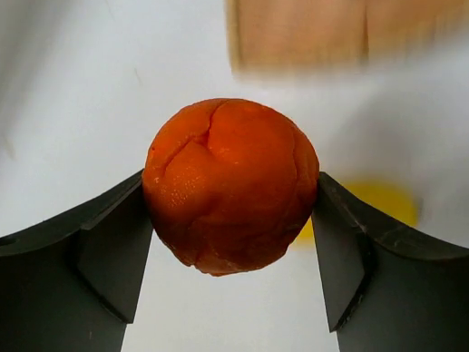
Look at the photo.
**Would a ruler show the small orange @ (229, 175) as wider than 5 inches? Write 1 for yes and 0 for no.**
0

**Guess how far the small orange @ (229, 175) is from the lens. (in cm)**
10.0

